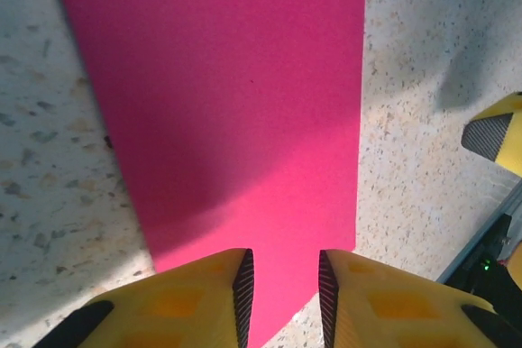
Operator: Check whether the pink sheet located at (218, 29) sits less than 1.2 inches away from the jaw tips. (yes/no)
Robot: no
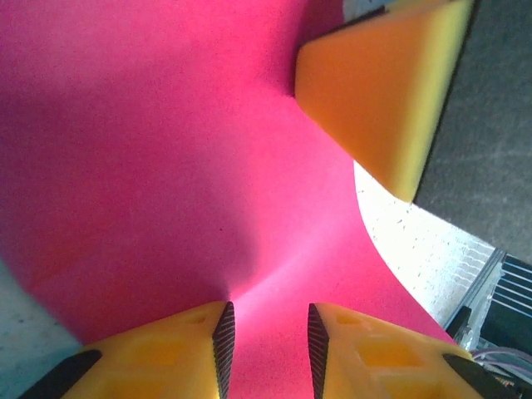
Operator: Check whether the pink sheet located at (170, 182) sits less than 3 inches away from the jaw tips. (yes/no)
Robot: yes
